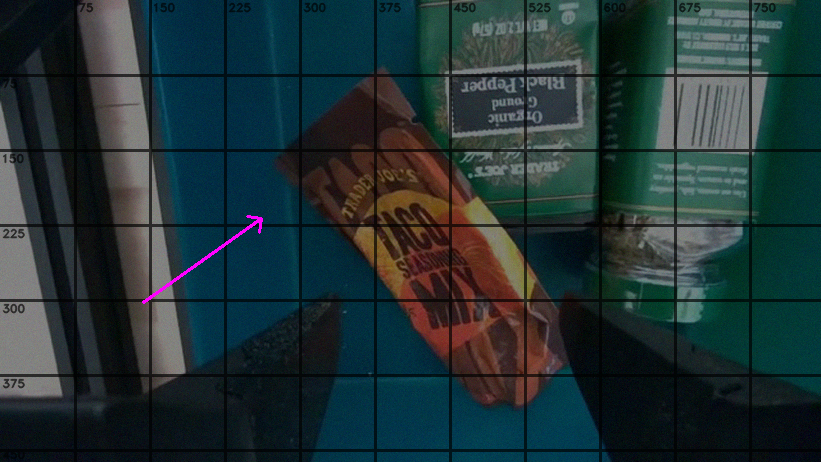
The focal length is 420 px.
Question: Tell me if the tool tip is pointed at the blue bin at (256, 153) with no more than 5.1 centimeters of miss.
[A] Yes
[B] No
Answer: B

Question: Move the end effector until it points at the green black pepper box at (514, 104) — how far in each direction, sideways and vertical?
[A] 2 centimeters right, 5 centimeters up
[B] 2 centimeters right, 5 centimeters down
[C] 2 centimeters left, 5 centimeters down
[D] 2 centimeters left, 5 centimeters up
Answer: A

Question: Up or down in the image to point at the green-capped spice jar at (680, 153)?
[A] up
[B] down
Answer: A

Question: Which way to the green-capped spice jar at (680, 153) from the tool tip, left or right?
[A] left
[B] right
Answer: B

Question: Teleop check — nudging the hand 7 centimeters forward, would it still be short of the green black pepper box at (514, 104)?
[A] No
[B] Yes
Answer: A

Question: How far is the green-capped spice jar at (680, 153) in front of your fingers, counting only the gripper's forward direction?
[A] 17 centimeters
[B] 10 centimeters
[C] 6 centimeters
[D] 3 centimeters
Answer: D

